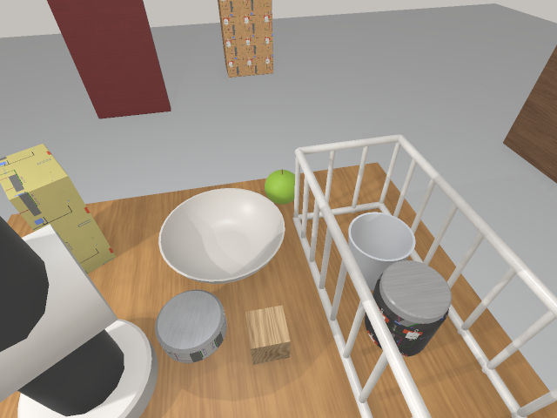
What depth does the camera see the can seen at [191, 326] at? 15.2 inches.
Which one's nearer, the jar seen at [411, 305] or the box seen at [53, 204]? The jar.
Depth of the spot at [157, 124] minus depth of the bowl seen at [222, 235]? 69.1 inches.
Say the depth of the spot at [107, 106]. 90.6 inches.
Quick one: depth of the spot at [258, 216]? 21.2 inches.
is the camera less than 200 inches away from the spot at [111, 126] Yes.
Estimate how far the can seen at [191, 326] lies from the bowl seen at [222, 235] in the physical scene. 6.9 inches.
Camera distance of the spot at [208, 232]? 21.1 inches.
